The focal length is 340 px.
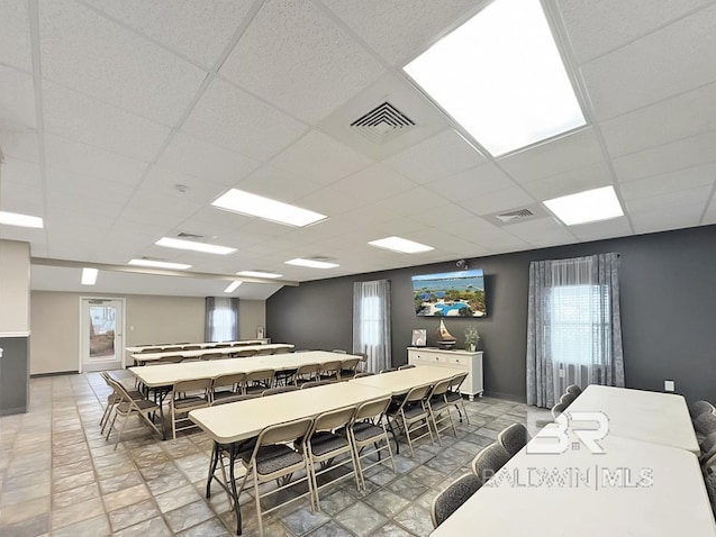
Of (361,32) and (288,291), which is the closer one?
(361,32)

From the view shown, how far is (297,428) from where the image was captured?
7.95ft

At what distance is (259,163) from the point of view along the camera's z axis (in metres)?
2.44

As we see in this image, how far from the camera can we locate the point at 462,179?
2.73 m

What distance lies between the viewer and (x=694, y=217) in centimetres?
384

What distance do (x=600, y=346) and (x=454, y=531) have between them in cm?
474

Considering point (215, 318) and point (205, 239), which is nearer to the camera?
point (205, 239)

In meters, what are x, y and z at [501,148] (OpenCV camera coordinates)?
(0.96, -0.80, 2.25)

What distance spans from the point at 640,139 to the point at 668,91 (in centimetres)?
52

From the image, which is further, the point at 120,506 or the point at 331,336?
the point at 331,336

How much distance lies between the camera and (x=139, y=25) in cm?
126

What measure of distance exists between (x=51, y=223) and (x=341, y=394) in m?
3.98

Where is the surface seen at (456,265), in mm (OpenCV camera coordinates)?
(1942, -57, 6651)

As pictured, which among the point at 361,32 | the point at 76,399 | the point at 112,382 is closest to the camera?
the point at 361,32

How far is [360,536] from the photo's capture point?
2.20 meters

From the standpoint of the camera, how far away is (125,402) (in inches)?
163

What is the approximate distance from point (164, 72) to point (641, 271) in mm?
5767

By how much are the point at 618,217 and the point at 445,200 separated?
2.16 metres

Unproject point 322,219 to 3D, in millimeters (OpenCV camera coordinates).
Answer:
(-414, -565, 3907)

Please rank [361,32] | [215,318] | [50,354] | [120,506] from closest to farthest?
1. [361,32]
2. [120,506]
3. [50,354]
4. [215,318]

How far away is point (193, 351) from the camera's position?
7.61m

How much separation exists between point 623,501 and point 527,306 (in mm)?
4610

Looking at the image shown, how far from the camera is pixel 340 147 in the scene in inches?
87.3
